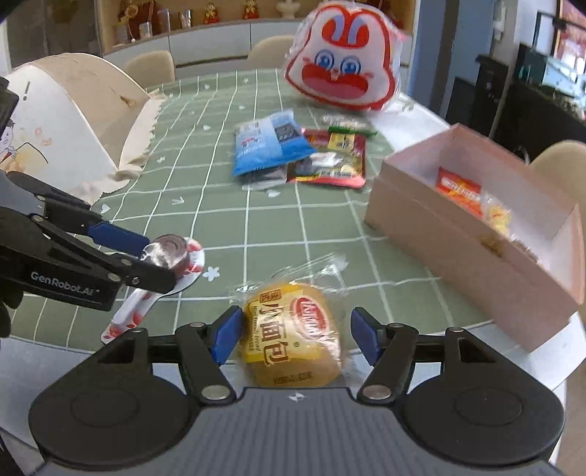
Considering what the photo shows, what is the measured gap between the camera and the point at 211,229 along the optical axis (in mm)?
239

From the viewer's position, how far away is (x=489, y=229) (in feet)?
0.506

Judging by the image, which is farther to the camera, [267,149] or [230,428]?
[267,149]

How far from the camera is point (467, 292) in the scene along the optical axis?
188 millimetres

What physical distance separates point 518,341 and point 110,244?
1.111ft

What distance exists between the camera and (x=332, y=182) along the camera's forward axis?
0.281 metres

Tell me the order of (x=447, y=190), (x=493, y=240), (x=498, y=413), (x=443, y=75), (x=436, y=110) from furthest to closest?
1. (x=436, y=110)
2. (x=443, y=75)
3. (x=447, y=190)
4. (x=493, y=240)
5. (x=498, y=413)

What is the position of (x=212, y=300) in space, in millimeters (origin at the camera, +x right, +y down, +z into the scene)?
(-61, 38, 190)

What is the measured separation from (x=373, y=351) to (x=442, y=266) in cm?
14.0

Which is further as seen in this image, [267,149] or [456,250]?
[267,149]

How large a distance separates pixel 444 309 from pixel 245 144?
0.915ft

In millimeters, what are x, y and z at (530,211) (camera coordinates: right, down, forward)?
(300, -48, 252)

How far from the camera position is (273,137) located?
1.010ft

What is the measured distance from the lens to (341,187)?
0.931 feet

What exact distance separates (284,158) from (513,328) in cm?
27.4

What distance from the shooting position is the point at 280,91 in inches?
21.21

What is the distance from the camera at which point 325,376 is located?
0.115 meters

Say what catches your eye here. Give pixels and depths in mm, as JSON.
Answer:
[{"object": "bread bun", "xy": [293, 335], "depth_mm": 119}]
